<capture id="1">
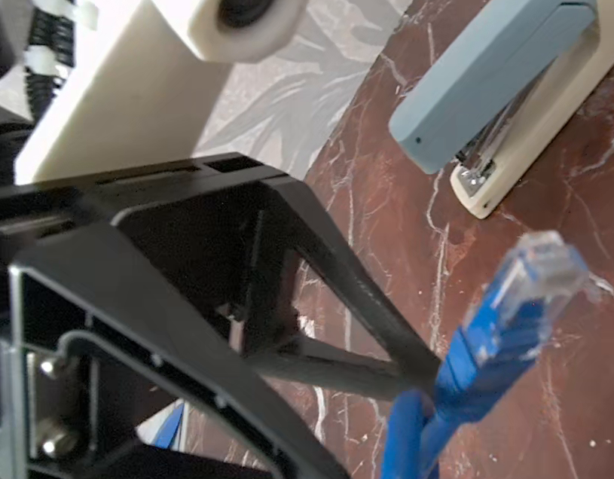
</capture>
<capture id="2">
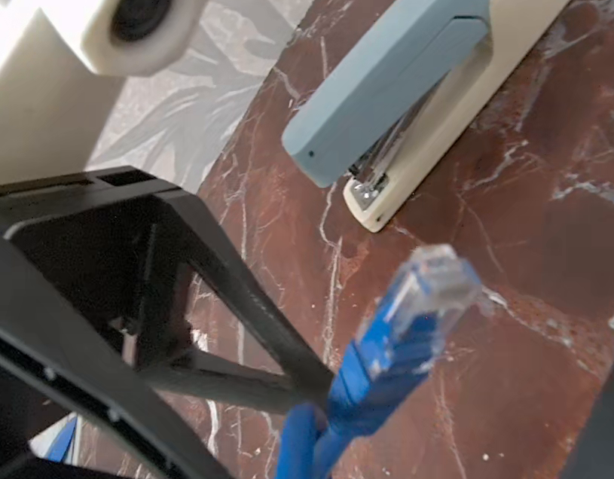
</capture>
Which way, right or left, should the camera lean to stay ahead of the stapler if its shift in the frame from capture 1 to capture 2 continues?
left
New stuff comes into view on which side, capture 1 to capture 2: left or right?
right
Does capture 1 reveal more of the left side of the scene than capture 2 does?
yes
